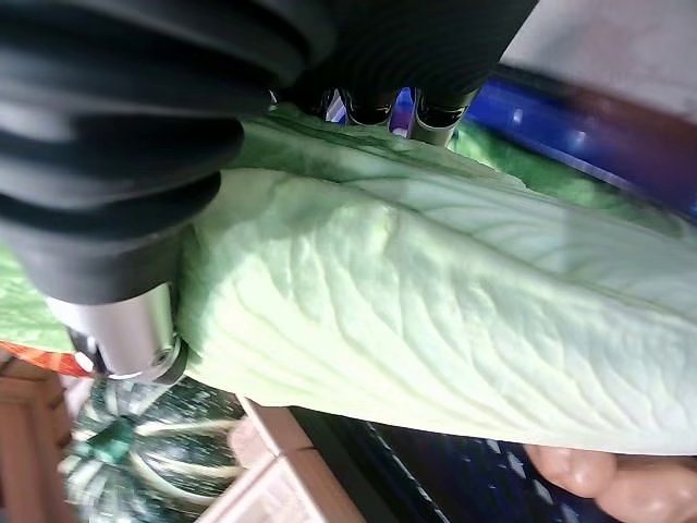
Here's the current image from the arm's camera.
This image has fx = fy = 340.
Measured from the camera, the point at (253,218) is 83 millimetres away.
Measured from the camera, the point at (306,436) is 287 millimetres away.
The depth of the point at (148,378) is 95 millimetres.
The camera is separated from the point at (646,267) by 100 millimetres.
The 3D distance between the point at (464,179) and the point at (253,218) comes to 58 millimetres.
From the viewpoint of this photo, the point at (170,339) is 95 millimetres away.
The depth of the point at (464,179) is 94 millimetres.
